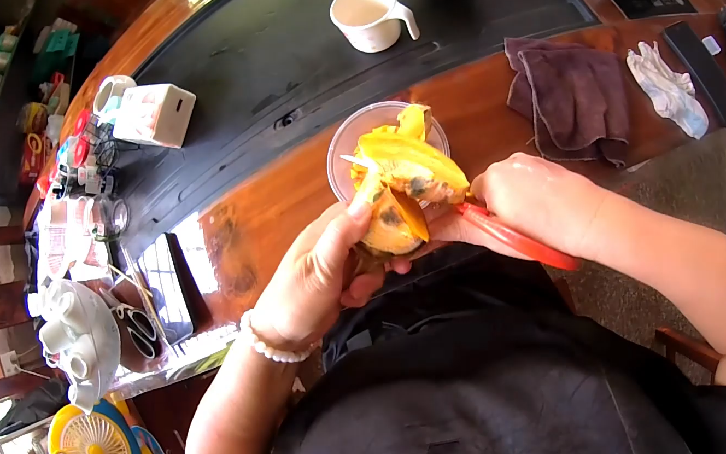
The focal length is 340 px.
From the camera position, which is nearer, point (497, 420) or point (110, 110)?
point (497, 420)

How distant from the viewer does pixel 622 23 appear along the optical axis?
293mm

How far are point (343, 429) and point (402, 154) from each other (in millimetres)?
209

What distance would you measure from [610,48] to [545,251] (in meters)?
0.329

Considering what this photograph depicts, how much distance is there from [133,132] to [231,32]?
224mm

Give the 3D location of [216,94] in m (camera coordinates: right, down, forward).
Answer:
(-0.231, -0.214, 0.468)

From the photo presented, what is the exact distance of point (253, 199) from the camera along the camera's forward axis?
413mm

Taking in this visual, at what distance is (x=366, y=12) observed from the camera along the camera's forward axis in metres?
0.370

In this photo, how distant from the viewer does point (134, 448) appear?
1.763 feet

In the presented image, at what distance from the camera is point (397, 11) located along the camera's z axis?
0.321 m

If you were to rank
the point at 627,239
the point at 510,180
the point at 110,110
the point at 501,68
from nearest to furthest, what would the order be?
the point at 627,239 < the point at 510,180 < the point at 501,68 < the point at 110,110

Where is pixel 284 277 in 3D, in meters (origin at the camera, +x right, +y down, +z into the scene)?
(-0.054, 0.034, 0.225)

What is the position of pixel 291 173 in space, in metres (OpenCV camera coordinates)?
(-0.087, -0.066, 0.398)

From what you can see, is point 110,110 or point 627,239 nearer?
point 627,239

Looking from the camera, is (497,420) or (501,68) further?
(501,68)

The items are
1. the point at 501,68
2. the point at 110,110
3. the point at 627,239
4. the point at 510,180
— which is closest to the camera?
the point at 627,239

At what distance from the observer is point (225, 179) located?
0.443 meters

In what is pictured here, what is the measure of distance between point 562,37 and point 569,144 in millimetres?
152

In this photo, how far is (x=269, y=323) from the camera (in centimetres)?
22.2

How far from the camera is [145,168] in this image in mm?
504

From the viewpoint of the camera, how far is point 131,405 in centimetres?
57.3

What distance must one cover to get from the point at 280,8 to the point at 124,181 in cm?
41.0

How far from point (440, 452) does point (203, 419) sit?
8.47 inches
